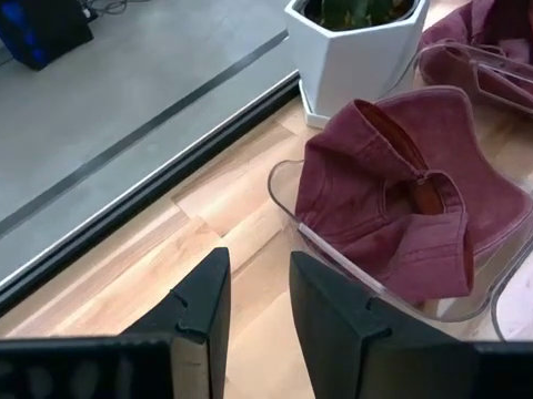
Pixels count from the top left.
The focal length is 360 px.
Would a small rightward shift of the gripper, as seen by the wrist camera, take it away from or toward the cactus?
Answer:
toward
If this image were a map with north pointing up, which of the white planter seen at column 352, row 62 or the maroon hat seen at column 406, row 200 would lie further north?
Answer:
the white planter
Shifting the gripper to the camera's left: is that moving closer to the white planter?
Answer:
no
